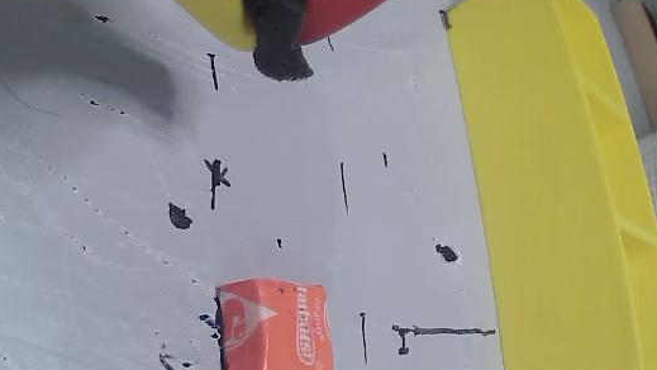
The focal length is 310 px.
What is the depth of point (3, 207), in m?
0.109
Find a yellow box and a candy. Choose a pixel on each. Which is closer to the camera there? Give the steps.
Yellow box: pixel (551, 209), depth ≈ 25.0 cm
Candy: pixel (274, 333), depth ≈ 13.2 cm
Comparison: 13.2 < 25.0
Closer to the camera: candy
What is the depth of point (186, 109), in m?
0.153
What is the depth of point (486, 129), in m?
0.280
